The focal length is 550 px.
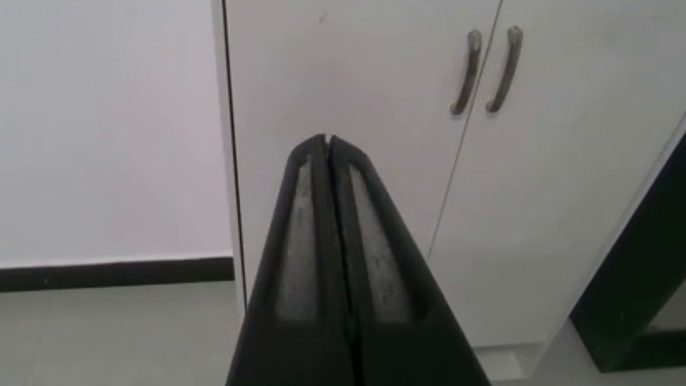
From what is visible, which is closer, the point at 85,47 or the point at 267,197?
the point at 267,197

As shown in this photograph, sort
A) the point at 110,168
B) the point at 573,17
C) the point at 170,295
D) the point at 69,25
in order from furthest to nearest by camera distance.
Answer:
the point at 170,295
the point at 110,168
the point at 69,25
the point at 573,17

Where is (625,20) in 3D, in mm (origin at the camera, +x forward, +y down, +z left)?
(555, -167, -270)

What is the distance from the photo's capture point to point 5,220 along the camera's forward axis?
962mm

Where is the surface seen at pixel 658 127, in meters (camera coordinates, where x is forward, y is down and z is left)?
(0.666, -0.076, -0.358)

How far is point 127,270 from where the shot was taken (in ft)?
3.588

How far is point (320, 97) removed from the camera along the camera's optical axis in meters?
0.540

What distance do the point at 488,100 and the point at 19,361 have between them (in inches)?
38.49

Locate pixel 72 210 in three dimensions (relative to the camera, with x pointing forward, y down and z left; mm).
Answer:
(972, 33, 505)

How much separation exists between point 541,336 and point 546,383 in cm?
19.5

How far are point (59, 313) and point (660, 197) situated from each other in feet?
3.672

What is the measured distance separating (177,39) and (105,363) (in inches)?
25.40

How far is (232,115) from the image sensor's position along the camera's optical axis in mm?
526

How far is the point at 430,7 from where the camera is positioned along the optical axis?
499 millimetres

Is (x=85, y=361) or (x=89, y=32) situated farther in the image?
(x=85, y=361)

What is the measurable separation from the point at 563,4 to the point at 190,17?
48.3 cm

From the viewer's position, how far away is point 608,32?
561 mm

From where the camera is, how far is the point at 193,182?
0.973 m

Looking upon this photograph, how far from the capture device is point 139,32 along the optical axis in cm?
75.6

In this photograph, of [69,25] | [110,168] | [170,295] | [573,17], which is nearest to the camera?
[573,17]

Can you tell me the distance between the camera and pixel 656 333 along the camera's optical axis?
1.101m

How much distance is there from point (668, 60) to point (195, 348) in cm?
89.6

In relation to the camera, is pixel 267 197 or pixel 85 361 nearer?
pixel 267 197
